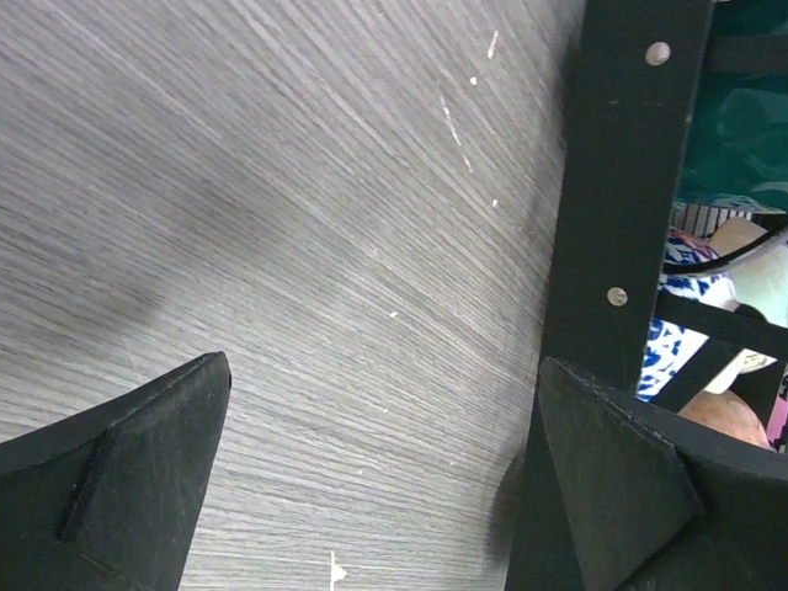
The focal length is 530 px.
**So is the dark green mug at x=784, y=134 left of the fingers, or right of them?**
right

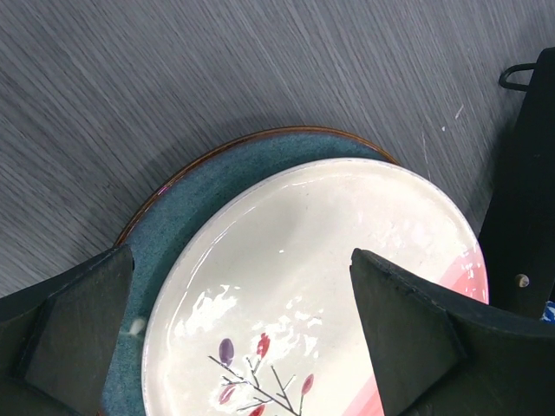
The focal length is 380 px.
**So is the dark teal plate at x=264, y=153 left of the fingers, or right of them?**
right

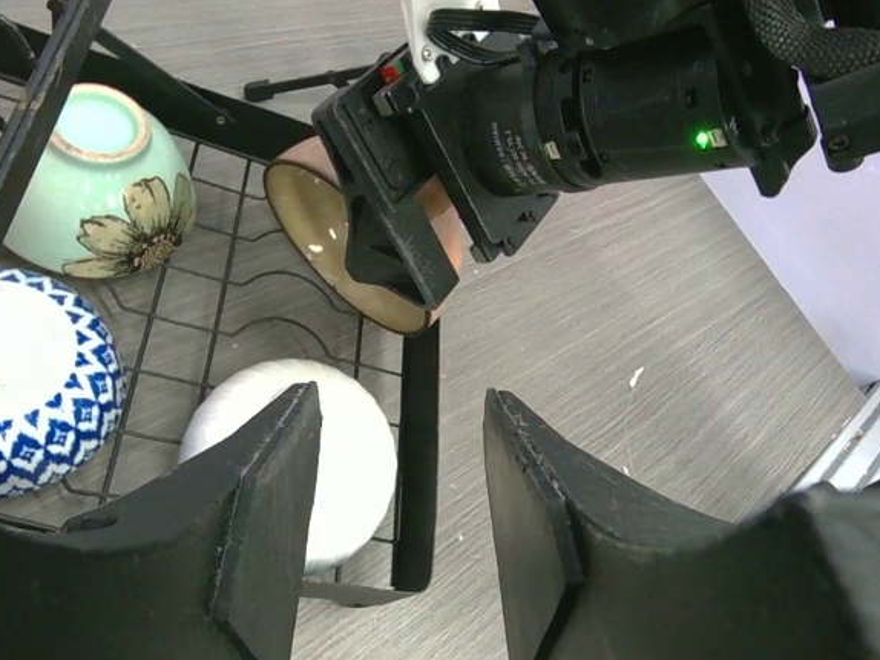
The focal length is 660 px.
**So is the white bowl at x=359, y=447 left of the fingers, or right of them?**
left

